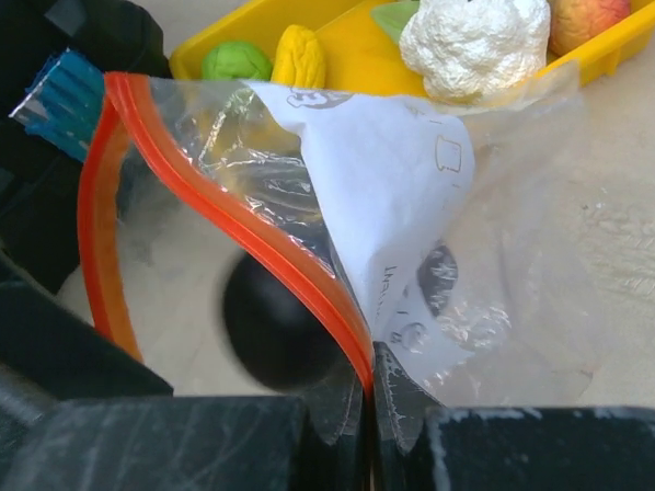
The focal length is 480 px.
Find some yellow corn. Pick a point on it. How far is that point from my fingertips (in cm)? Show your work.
Where the fingertips would meet: at (367, 351), depth ≈ 14.6 cm
Yellow corn: at (300, 55), depth ≈ 42.0 cm
Forward = object depth - fingertip depth = 42.0 - 14.6 = 27.4 cm
Right of the fingertips ≈ -6.4 cm
Down from the fingertips ≈ -19.4 cm
Distance = √(forward² + right² + down²) = √(27.4² + (-6.4)² + (-19.4)²) = 34.2 cm
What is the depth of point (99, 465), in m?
0.030
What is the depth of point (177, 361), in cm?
39.2
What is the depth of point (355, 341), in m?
0.111
